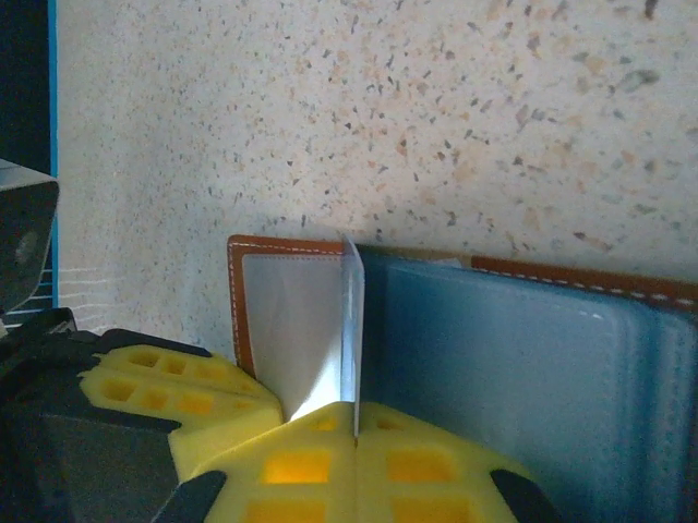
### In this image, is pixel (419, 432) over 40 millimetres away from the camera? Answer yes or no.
Yes.

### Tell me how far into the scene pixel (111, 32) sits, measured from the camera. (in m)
It's roughly 0.304 metres from the lens.

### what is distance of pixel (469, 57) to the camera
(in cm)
Roughly 9.8 centimetres from the viewpoint.

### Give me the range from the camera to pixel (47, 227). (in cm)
Somewhere near 13.9 centimetres.

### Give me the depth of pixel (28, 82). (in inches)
The depth is 21.5 inches.

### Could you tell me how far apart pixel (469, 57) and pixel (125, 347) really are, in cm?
The distance is about 14.5 centimetres.

